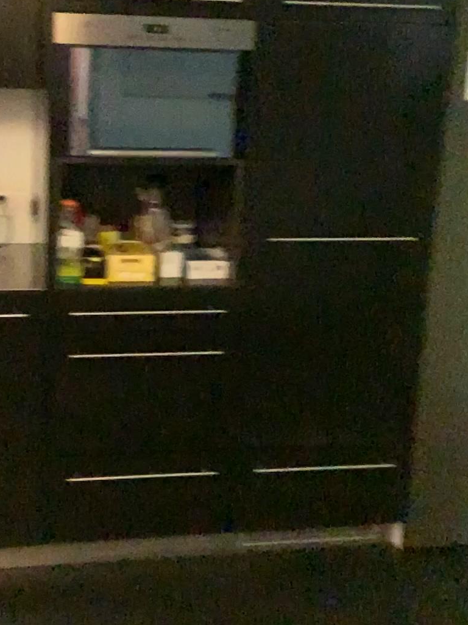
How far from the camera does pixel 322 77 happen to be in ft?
9.00

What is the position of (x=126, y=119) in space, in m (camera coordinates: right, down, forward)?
(-0.29, -0.53, 2.62)

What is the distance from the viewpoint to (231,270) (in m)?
2.84

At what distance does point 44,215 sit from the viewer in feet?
8.80

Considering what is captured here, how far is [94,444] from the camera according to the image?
113 inches

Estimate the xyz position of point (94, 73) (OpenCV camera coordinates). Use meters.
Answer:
(-0.38, -0.65, 2.58)

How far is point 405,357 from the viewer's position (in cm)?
307

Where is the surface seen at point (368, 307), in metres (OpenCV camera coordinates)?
(0.41, -0.02, 2.99)

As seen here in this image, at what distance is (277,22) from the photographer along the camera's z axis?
8.73ft

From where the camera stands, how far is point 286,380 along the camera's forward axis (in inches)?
117

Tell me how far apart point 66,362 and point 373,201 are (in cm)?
102

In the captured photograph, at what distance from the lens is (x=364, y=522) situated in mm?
3200

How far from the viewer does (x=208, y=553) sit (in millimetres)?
3072
